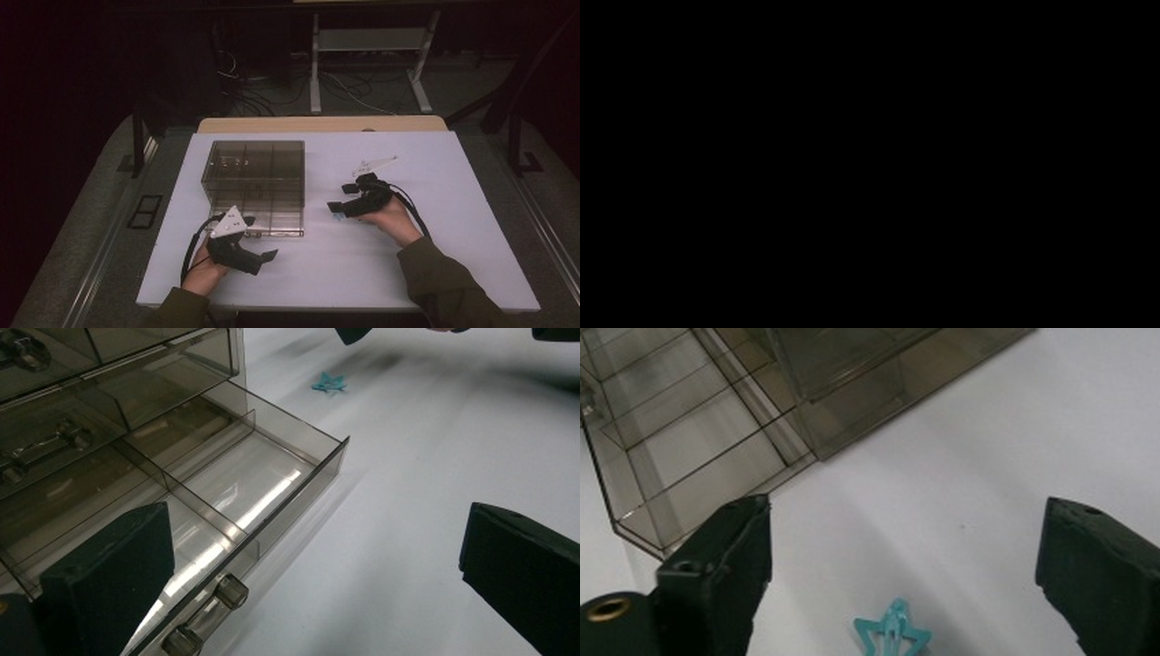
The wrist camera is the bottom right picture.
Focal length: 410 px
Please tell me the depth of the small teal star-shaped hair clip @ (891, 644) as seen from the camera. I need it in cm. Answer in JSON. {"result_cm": 13.4}
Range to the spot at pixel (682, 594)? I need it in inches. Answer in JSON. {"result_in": 2.5}
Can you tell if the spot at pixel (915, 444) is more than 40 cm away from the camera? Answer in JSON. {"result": false}
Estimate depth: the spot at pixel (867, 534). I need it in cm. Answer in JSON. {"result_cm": 15.9}
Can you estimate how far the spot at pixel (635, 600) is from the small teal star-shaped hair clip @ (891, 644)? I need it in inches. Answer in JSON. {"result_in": 3.5}
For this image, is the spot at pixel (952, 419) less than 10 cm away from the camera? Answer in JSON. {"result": false}
